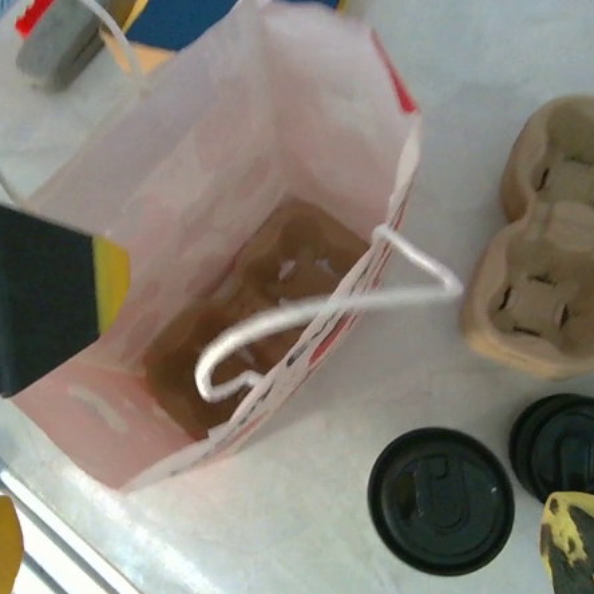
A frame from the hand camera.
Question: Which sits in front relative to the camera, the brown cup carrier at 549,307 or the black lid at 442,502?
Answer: The black lid

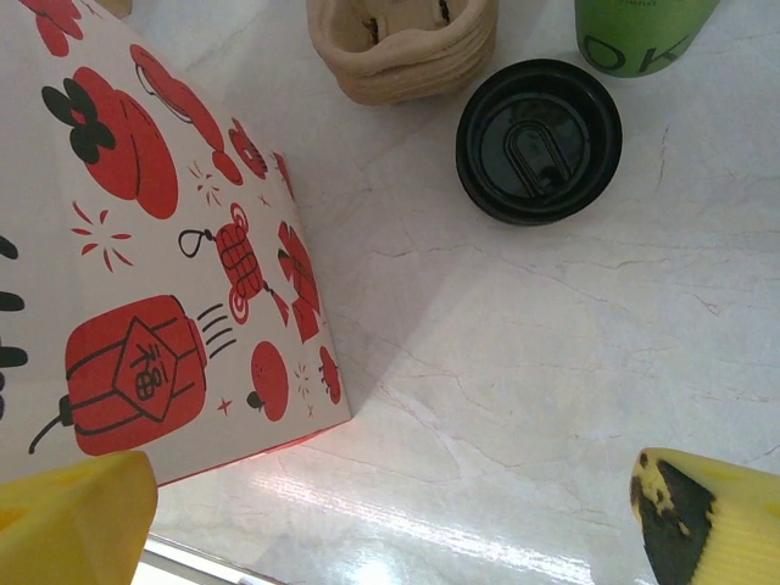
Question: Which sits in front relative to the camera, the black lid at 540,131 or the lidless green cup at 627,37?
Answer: The lidless green cup

